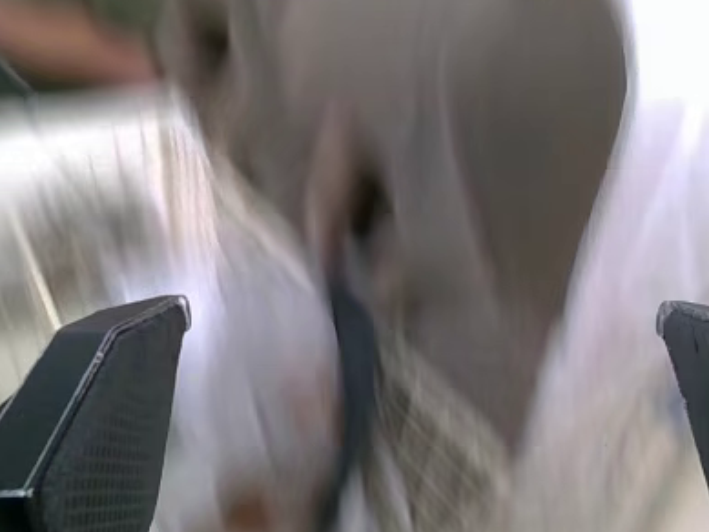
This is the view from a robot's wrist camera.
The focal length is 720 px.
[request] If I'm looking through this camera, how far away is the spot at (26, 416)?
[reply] 0.067 meters
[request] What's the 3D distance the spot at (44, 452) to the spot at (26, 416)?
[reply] 0.006 meters
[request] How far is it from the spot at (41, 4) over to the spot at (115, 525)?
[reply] 0.961 meters
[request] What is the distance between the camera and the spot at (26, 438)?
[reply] 0.065 meters
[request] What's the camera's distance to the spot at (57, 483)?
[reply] 0.063 meters
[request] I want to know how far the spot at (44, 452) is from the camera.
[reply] 0.063 meters
